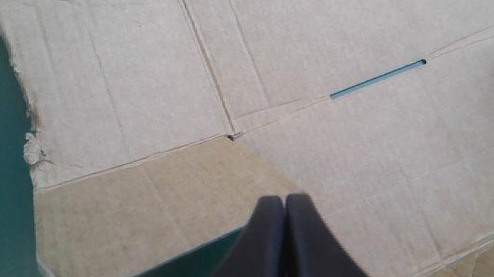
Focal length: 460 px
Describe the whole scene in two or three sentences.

Creased, pale brown cardboard fills most of the view, with folds and gaps between its panels. A dark teal-green surface shows along the left edge, near the bottom and through a narrow slot. The dark tips of the gripper are at the bottom edge.

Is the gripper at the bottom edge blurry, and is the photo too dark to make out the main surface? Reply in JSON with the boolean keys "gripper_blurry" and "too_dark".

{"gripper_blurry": true, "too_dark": false}

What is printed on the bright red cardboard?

The cardboard is pale brown, not red, with no visible print.

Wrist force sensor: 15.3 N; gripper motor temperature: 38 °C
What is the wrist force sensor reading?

The wrist force sensor reads 15.3 N.

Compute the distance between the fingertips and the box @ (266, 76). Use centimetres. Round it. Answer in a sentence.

The gap from the gripper tips to the box @ (266, 76) is around 15 cm.

